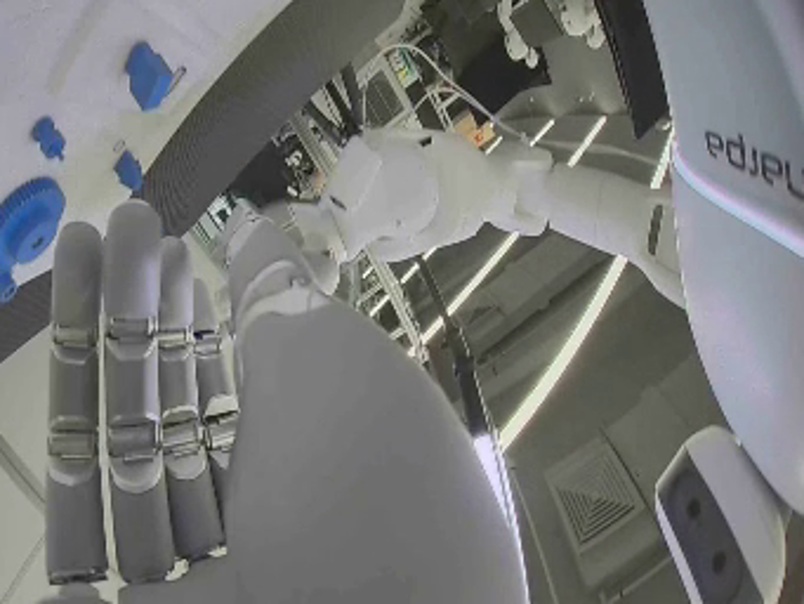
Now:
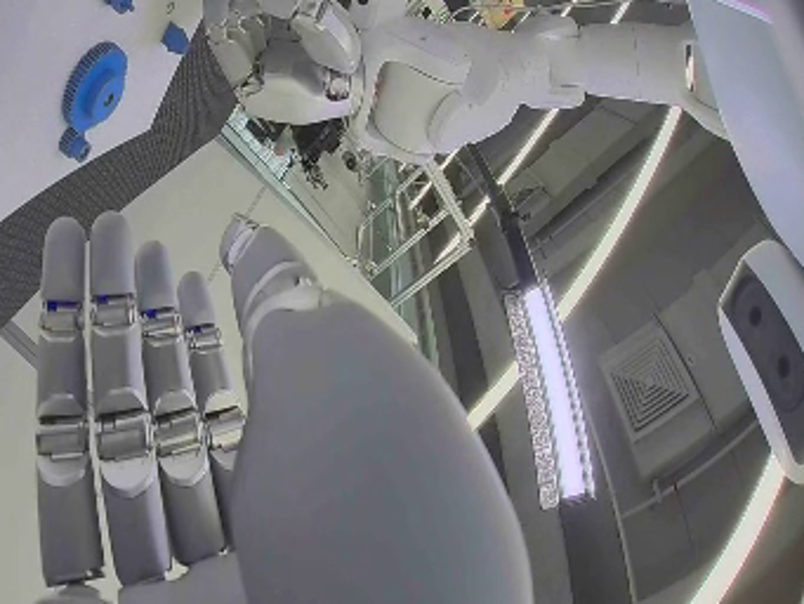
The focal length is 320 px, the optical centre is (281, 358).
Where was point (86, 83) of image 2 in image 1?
[12, 223]
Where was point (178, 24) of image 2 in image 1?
[131, 156]
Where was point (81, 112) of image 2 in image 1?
[5, 252]
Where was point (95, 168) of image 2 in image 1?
[32, 286]
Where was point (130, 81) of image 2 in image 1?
[73, 208]
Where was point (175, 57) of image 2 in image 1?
[130, 181]
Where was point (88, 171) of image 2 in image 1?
[23, 289]
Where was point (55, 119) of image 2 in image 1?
out of view
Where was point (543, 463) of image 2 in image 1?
out of view
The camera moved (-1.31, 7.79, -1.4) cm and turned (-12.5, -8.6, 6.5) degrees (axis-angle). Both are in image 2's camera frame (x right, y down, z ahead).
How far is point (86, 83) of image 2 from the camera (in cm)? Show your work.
Same point in image 1: (12, 223)
Lens distortion: too large to triangulate
Depth ≈ 17.1 cm
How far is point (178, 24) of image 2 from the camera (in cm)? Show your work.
Same point in image 1: (131, 156)
Lens distortion: too large to triangulate
Depth ≈ 23.7 cm
